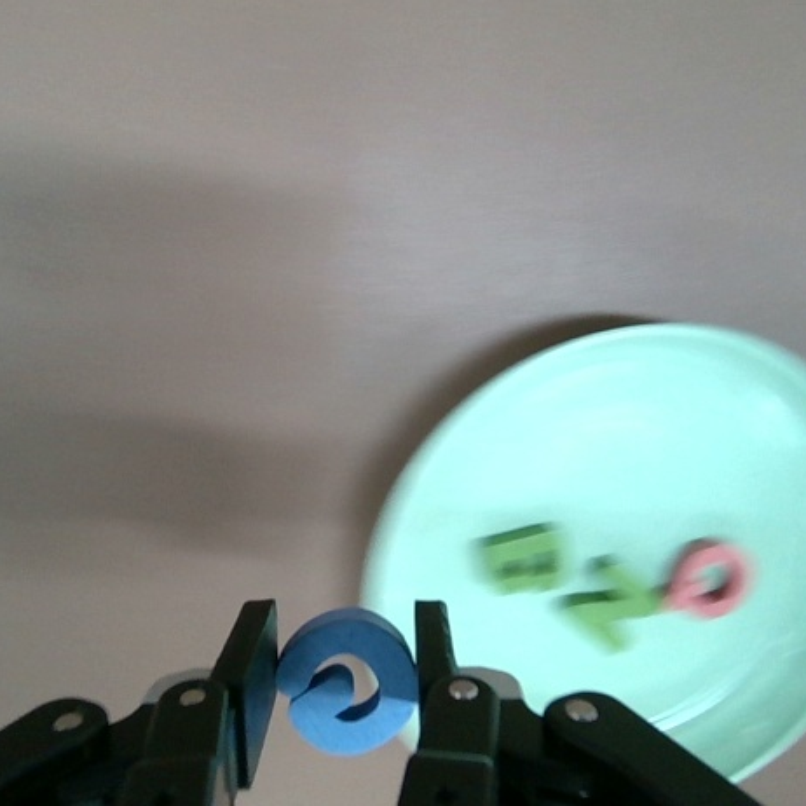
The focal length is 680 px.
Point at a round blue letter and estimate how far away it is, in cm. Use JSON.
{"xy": [346, 681], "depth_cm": 14.5}
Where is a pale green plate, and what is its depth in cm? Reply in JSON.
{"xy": [646, 545], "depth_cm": 26.5}
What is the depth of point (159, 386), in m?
0.23
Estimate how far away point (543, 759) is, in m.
0.10
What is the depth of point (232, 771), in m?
0.12
